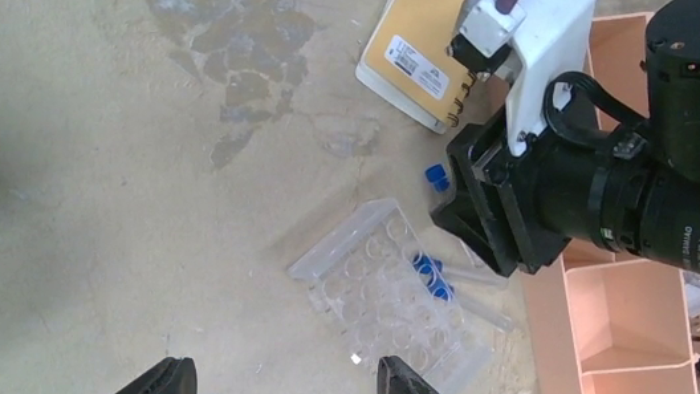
The rack located at (393, 296) is located 255 mm from the end effector's fingertips.
